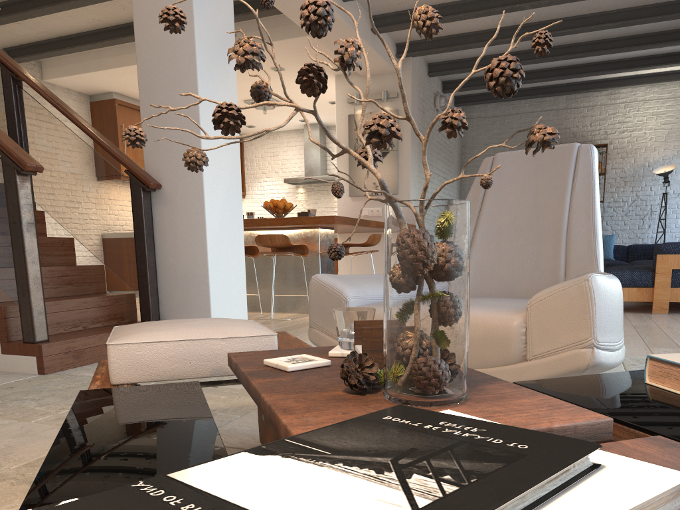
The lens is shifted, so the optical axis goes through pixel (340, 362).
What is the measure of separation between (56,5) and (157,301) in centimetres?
361

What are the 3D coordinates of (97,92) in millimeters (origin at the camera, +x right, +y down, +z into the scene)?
(-3343, -3723, 7974)

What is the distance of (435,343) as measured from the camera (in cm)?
77

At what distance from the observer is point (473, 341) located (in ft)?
5.46

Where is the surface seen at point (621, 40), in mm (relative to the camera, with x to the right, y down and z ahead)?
(3330, -3814, 6856)

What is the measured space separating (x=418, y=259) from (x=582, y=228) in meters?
1.61

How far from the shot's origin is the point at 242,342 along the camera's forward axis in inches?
56.1

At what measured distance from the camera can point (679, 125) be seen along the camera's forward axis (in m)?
8.85

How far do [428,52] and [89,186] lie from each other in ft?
15.5

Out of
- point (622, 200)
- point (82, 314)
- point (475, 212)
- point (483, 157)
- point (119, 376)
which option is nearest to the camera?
point (119, 376)

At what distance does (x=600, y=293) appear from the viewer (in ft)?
4.86

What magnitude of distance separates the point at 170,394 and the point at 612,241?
868 cm

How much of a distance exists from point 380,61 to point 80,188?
4.21 metres

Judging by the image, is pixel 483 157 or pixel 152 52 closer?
pixel 152 52

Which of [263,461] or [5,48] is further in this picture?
[5,48]

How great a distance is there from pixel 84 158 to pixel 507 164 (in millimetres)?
2820

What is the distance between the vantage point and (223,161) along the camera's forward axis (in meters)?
3.75

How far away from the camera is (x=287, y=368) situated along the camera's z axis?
1.04 meters

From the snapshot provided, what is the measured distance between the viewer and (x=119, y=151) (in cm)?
372

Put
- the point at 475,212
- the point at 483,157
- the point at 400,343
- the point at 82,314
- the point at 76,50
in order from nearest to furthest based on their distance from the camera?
the point at 400,343, the point at 475,212, the point at 82,314, the point at 76,50, the point at 483,157

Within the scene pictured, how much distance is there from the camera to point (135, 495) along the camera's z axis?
0.34 m

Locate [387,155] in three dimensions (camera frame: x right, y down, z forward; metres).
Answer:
(0.60, -2.61, 7.26)

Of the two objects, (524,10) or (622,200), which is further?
(622,200)
